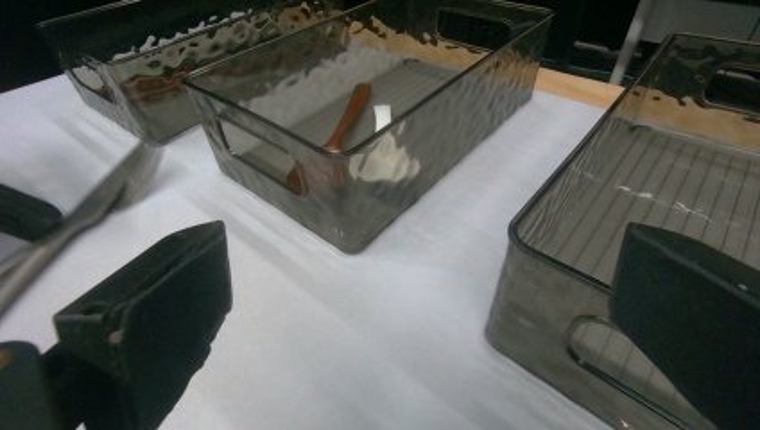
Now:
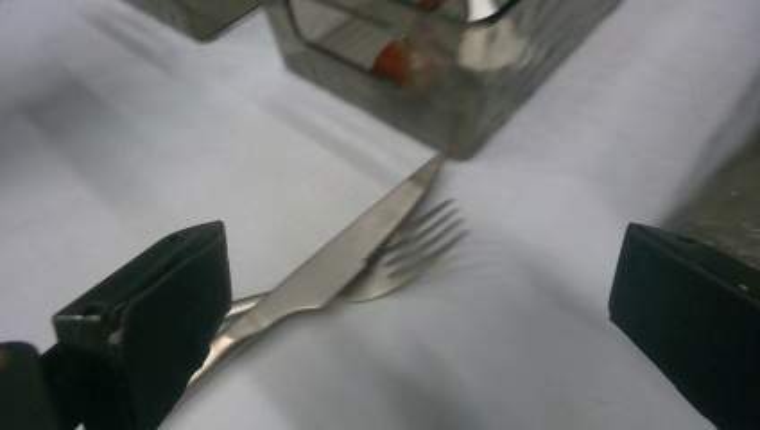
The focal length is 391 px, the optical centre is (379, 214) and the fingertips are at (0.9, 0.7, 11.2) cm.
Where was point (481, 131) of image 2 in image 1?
[367, 230]
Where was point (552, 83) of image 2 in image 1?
[436, 190]
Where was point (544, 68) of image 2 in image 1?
[425, 180]
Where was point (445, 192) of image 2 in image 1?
[335, 280]
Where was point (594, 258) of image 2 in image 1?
[448, 337]
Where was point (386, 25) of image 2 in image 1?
[285, 150]
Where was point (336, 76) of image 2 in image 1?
[257, 181]
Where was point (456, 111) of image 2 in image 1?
[339, 216]
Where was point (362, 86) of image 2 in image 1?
[275, 191]
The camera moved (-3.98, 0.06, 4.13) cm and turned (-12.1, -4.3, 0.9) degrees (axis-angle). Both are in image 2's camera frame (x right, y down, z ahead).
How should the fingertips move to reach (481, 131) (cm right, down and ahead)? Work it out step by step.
In image 1: (367, 230)
Lens distortion: small
With the camera's turn undone = (367, 230) rotated by (12.1, 4.3, -0.9) degrees = (396, 147)
Parallax in x = 396 − 481 = -85 px
Pixels from centre = 396 − 379 = 17 px
Depth = (focal length × move right − pixels from centre × move ahead) / parallax = (391 × (-3.98) − 17 × 4.13) / (-85) = (-1556.18 − 70.21) / (-85) = -1626.39 / (-85) = 19.1 cm
Right of the camera = (x − centre x) × depth / focal length = (481 − 379) × 19.1 / 391 = 5.0 cm
Down from the camera = (y − centre y) × depth / focal length = (131 − 214) × 19.1 / 391 = -4.1 cm
Offset = (right, down, depth) − fingertips = (5.0, -4.1, 19.1) − (0.9, 0.7, 11.2) = (4.1, -4.8, 7.9) cm
Between the fingers? no
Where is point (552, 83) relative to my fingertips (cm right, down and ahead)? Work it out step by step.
In image 1: (436, 190)
Lens distortion: small
With the camera's turn undone = (436, 190) rotated by (12.1, 4.3, -0.9) degrees = (468, 103)
Parallax in x = 468 − 552 = -84 px
Pixels from centre = 468 − 379 = 89 px
Depth = (focal length × move right − pixels from centre × move ahead) / parallax = (391 × (-3.98) − 89 × 4.13) / (-84) = (-1556.18 − 367.57) / (-84) = -1923.75 / (-84) = 22.9 cm
Right of the camera ≈ 10.3 cm
Down from the camera ≈ -7.8 cm
Offset = (right, down, depth) − fingertips = (10.3, -7.8, 22.9) − (0.9, 0.7, 11.2) = (9.4, -8.5, 11.7) cm
Between the fingers? no
